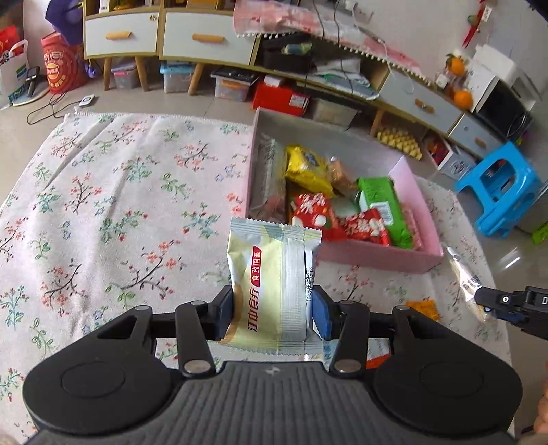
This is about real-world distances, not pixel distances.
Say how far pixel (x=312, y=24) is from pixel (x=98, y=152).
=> 86.4 cm
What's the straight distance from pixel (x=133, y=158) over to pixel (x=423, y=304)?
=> 39.1 cm
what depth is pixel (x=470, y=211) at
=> 104.8 cm
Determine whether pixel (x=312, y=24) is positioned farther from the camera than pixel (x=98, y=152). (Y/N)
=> Y
